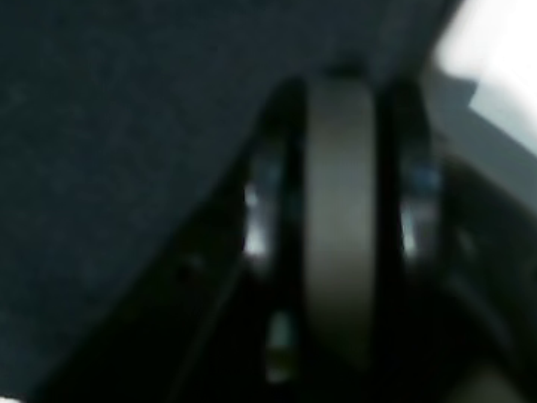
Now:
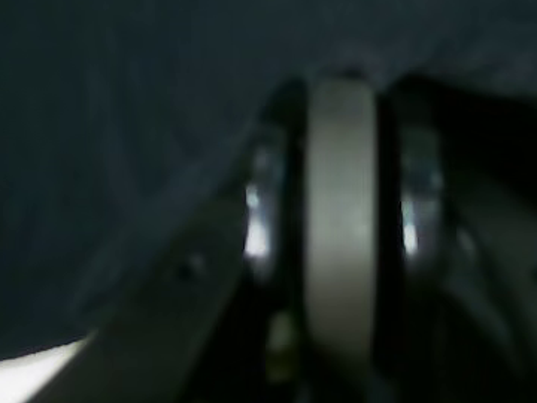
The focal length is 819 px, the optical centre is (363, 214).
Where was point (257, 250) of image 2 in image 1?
on the gripper
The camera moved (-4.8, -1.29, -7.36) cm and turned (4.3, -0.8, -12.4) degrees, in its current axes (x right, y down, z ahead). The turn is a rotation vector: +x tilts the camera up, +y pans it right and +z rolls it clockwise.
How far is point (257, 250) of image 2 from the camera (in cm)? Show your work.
Same point in image 1: it moves with the camera, so can't triangulate
Estimated depth ≈ 8.9 cm
